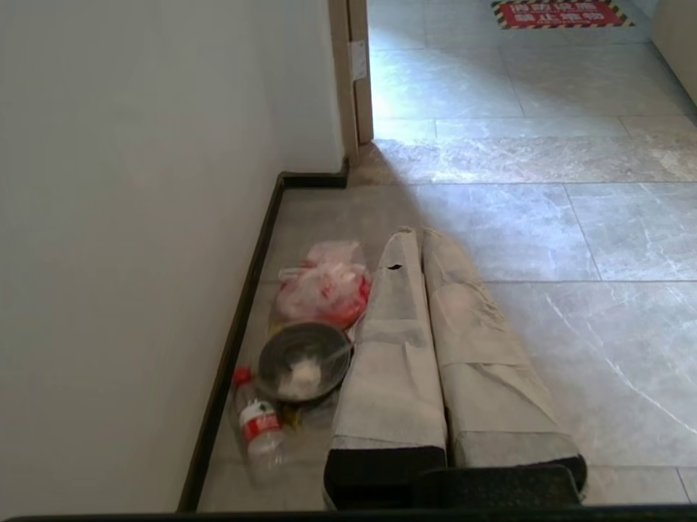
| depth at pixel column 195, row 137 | 31.1in. |
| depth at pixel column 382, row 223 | 47.7in. |
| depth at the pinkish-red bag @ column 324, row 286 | 36.7in. |
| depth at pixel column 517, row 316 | 38.1in. |
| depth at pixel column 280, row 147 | 50.1in. |
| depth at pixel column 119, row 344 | 22.5in. |
